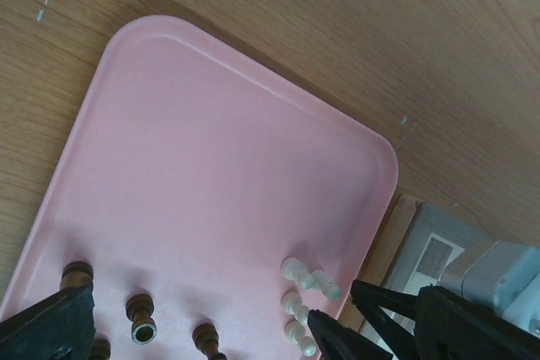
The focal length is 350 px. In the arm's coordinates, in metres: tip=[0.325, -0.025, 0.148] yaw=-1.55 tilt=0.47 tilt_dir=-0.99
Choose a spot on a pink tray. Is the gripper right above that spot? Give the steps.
Pink tray: at (205, 171)
Going straight down, the gripper lands at: (170, 200)
Error right in the picture: about 0.023 m
Error up in the picture: about 0.018 m
Picture right, in the arm's axes = (cos(yaw), sin(yaw)) = (cos(-1.55), sin(-1.55)) = (0.021, -1.000)
Picture up, in the arm's axes = (-sin(yaw), cos(yaw)) = (1.000, 0.021)
Move = error right * picture right + error up * picture up = 0.023 * (0.021, -1.000) + 0.018 * (1.000, 0.021) = (0.018, -0.023) m
Goal = tip + move = (0.325, -0.025) + (0.018, -0.023) = (0.343, -0.048) m
Distance to move = sqrt(0.018^2 + (-0.023)^2) = 0.029 m
Lined up (within 0.02 m)? 0.029 >= 0.02, so no
